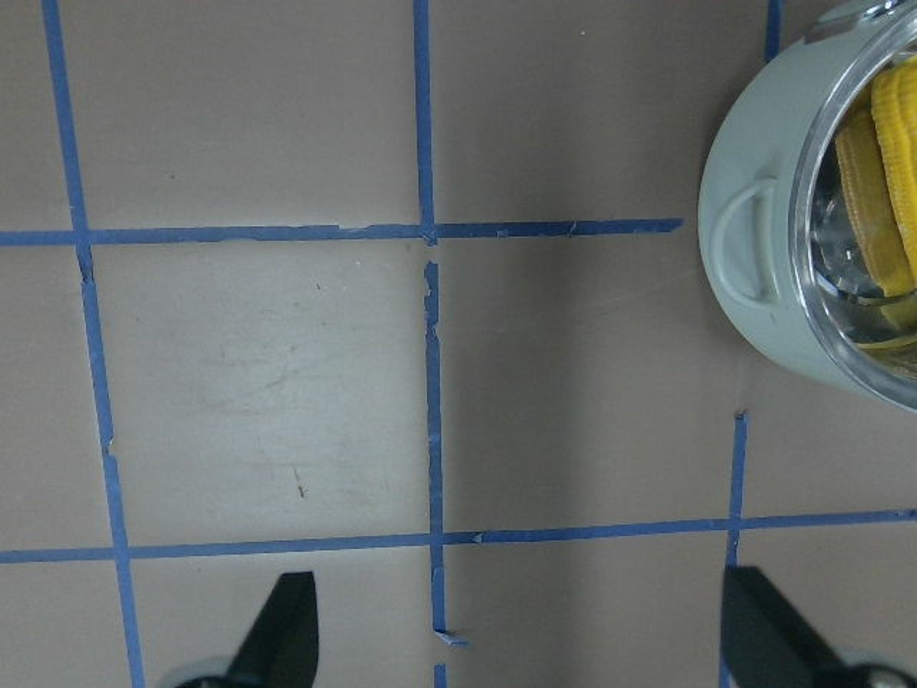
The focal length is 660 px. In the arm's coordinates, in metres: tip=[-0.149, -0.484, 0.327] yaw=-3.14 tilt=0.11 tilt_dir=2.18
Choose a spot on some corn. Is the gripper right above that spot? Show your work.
Corn: pixel (867, 201)
Where the gripper would land: (450, 336)
Offset right in the image ≈ 0.283 m
Offset up in the image ≈ 0.095 m
Image right, in the arm's axes = (cos(yaw), sin(yaw)) = (cos(-3.14), sin(-3.14)) = (-1.000, -0.002)
Image up, in the arm's axes = (-sin(yaw), cos(yaw)) = (0.002, -1.000)
Move = offset right * image right + offset up * image up = 0.283 * (-1.000, -0.002) + 0.095 * (0.002, -1.000) = (-0.283, -0.096) m
Goal = tip + move = (-0.149, -0.484) + (-0.283, -0.096) = (-0.432, -0.580) m
Distance to move = sqrt((-0.283)^2 + (-0.096)^2) = 0.299 m
Lined up (within 0.02 m)? 0.299 >= 0.02, so no
